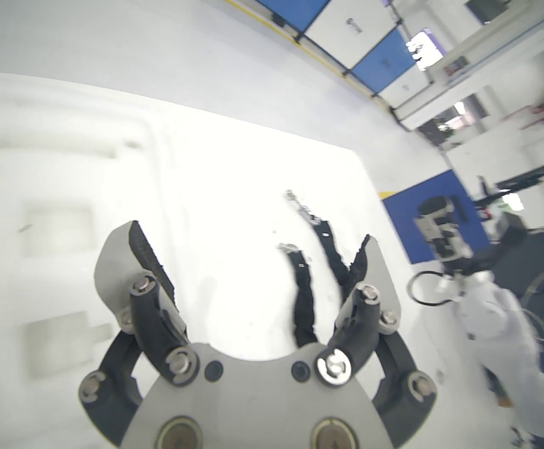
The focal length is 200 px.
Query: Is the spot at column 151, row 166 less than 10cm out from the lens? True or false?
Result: false
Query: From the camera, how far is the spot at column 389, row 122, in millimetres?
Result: approximately 4410mm
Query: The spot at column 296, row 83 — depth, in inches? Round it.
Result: approximately 88in
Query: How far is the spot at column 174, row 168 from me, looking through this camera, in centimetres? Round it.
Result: approximately 28cm
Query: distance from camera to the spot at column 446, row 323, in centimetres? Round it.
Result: approximately 221cm
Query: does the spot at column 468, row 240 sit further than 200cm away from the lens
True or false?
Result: false
